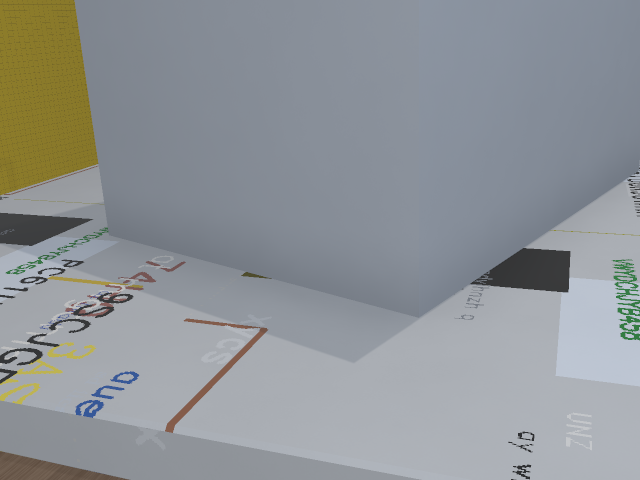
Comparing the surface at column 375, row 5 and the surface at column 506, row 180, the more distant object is the surface at column 506, row 180.
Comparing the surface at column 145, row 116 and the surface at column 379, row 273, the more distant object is the surface at column 145, row 116.
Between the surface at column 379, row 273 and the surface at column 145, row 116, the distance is 190 mm.
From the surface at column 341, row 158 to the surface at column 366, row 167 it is 15 mm.
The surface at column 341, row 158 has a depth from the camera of 338 mm.
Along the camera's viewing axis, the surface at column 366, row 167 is 330 mm out.
